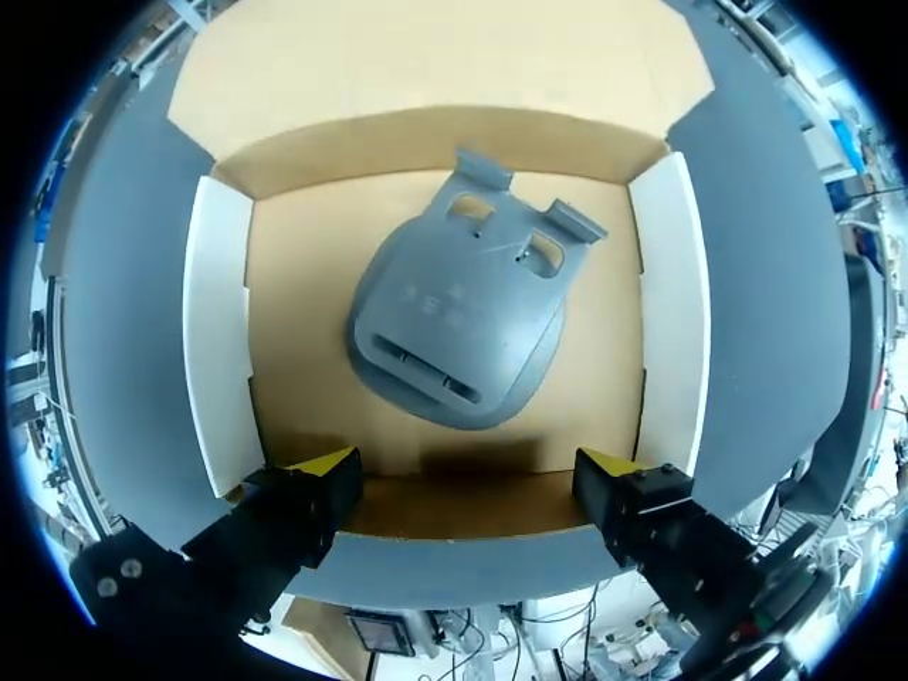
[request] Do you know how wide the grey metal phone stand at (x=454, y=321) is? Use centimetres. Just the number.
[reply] 8.4
